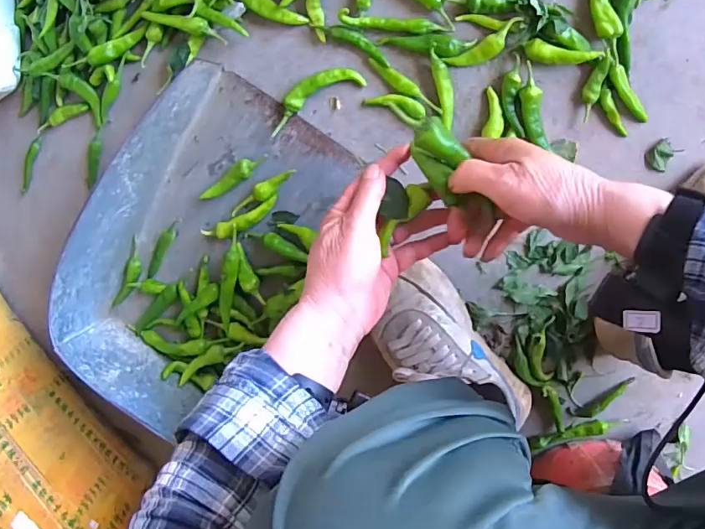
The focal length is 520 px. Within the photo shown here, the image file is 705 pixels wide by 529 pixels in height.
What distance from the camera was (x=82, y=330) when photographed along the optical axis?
520 millimetres

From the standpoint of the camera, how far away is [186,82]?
1.467ft

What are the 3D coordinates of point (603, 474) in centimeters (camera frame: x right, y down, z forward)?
(27.5, 23.6, 49.3)

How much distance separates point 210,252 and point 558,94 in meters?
0.39

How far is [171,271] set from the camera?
1.838ft

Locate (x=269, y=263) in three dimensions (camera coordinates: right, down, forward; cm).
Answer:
(-8.7, -0.2, 53.3)

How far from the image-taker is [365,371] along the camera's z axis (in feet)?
1.78

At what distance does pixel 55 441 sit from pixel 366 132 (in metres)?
0.52

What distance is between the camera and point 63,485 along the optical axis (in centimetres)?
51.5

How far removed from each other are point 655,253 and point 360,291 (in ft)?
0.64

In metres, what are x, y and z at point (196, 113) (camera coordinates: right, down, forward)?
(-0.165, -0.154, 0.495)

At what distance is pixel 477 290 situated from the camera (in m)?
0.52

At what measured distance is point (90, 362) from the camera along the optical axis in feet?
1.61

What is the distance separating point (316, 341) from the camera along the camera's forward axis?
0.34 meters

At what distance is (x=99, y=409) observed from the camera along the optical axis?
64.5 cm
